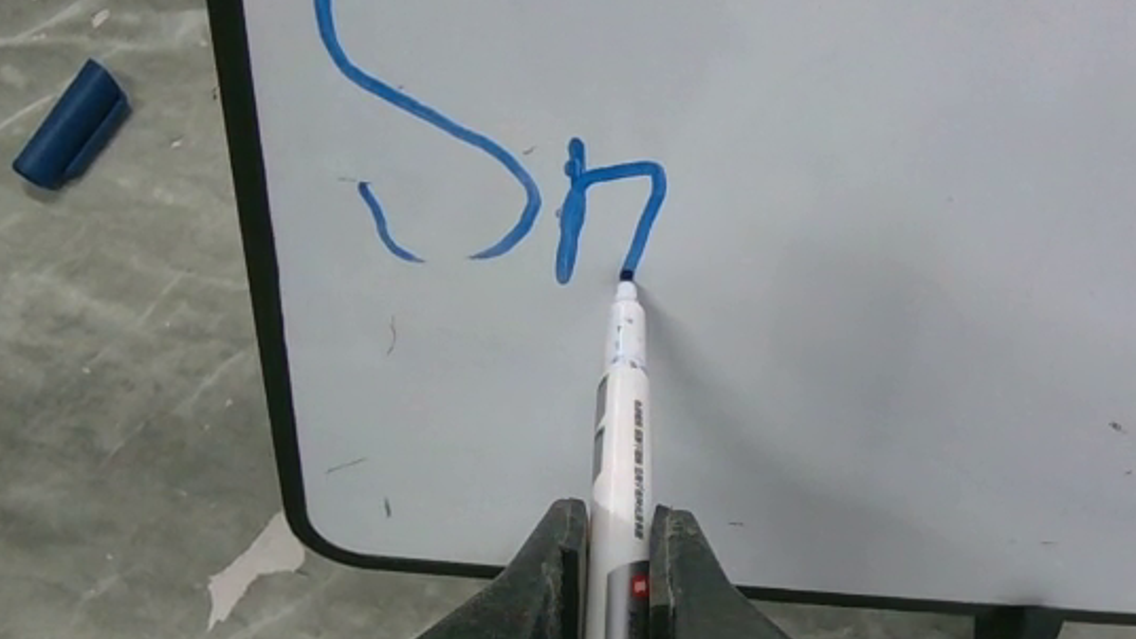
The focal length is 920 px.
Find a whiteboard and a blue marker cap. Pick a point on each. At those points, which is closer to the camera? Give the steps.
Whiteboard: pixel (1094, 276), depth: about 20.5 cm
Blue marker cap: pixel (92, 106), depth: about 28.2 cm
Depths: 20.5 < 28.2
Closer: whiteboard
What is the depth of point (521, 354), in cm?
21.2
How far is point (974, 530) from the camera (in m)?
0.263
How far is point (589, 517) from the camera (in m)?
0.149
